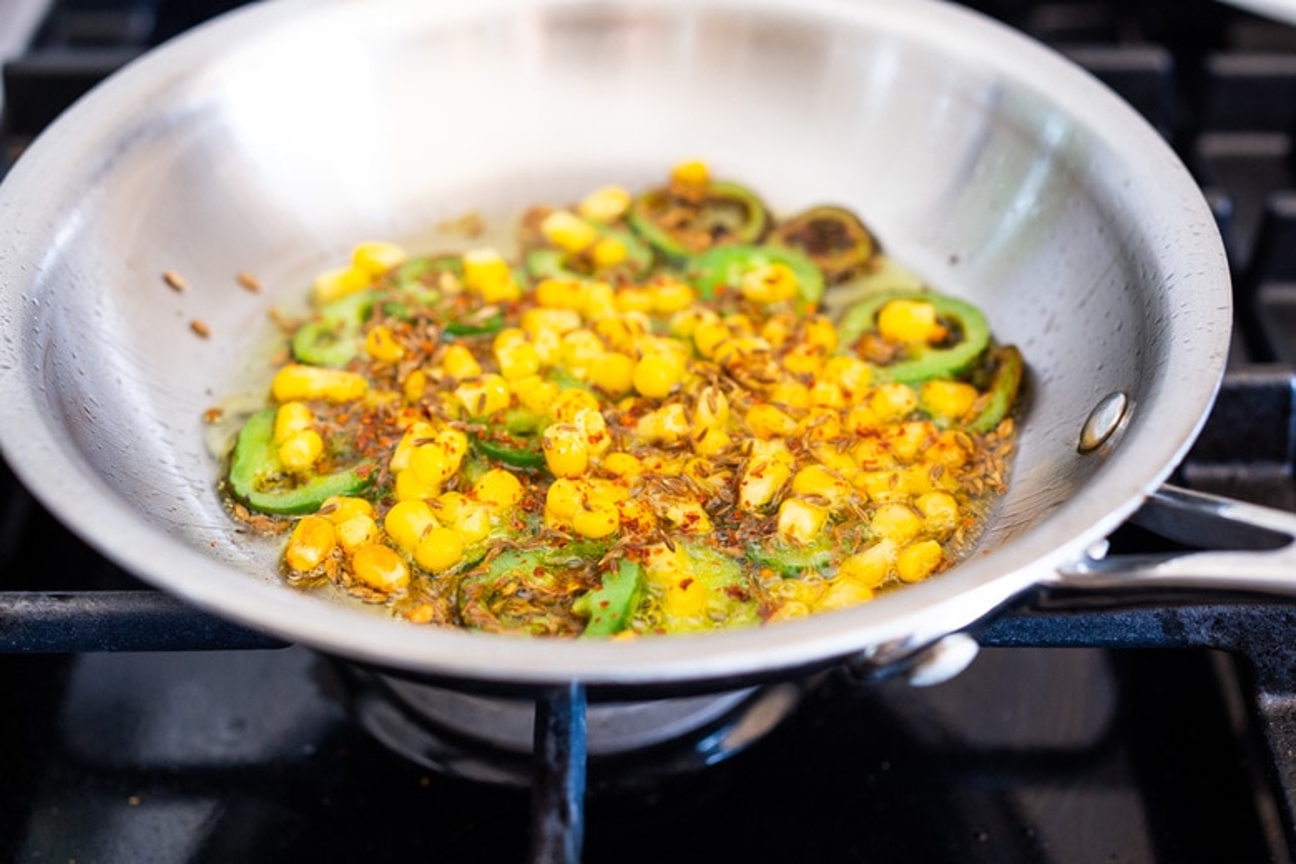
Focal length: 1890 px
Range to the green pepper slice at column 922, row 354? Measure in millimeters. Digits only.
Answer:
387
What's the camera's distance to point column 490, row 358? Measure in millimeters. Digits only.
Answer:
389
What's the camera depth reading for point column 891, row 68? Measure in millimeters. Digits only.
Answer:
418
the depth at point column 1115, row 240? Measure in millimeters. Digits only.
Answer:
364
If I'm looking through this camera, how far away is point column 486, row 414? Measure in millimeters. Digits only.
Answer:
370
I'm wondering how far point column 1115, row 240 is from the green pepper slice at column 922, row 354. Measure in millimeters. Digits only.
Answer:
46
